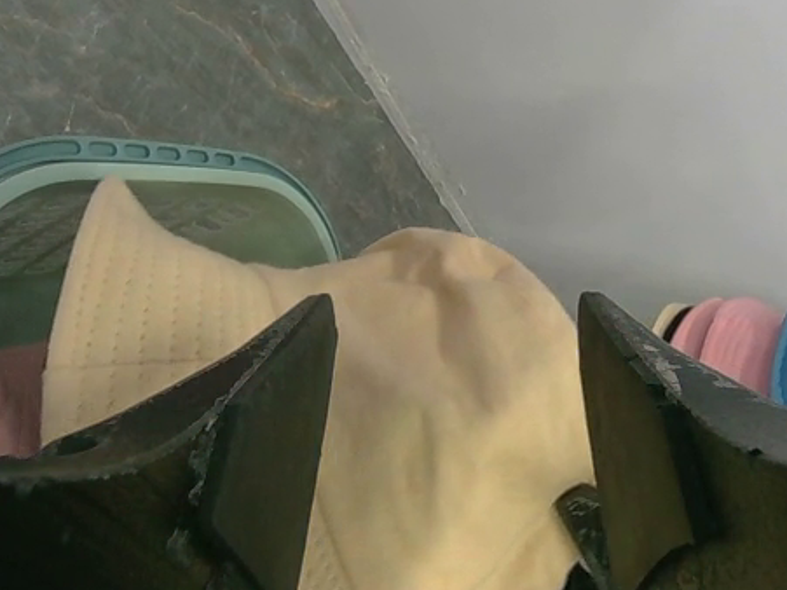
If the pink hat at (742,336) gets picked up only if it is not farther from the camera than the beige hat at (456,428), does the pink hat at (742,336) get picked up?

no

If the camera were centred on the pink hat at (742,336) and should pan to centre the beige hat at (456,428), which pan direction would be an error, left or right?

right

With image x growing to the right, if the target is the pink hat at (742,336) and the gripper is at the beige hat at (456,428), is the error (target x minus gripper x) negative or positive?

positive

